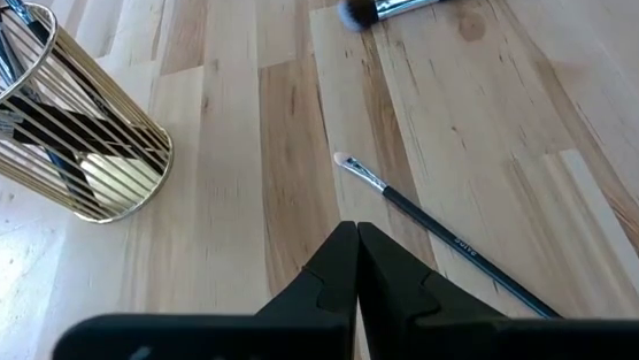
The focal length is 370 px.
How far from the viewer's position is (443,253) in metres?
0.181

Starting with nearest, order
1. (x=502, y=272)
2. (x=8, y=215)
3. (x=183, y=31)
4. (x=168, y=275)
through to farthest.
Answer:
(x=502, y=272), (x=168, y=275), (x=8, y=215), (x=183, y=31)

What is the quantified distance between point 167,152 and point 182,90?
59mm

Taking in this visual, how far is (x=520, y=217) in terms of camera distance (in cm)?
18.1

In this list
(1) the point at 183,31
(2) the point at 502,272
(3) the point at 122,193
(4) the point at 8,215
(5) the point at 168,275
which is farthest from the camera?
(1) the point at 183,31

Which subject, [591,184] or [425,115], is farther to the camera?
[425,115]

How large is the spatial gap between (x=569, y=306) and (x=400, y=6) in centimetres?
21.4

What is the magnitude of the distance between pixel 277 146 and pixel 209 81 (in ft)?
0.290

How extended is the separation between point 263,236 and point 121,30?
26.0 centimetres

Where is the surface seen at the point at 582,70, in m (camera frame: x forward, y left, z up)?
(0.213, -0.154, 0.064)

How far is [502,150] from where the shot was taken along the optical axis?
7.88 inches

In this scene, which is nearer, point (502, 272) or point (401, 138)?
point (502, 272)

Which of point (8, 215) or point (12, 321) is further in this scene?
point (8, 215)

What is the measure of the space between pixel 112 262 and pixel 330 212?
5.24 inches

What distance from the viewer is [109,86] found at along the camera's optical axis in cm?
21.4

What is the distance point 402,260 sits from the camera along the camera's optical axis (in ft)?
0.261

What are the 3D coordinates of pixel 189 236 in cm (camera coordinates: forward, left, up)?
(21.9, 7.6, -3.3)

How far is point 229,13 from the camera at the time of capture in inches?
12.44

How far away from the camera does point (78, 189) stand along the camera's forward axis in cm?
21.7

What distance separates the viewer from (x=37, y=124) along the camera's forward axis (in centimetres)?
18.1

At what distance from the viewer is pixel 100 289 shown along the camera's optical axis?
0.704 ft

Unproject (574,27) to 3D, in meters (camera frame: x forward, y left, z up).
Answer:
(0.229, -0.161, 0.097)

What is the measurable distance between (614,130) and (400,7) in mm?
156
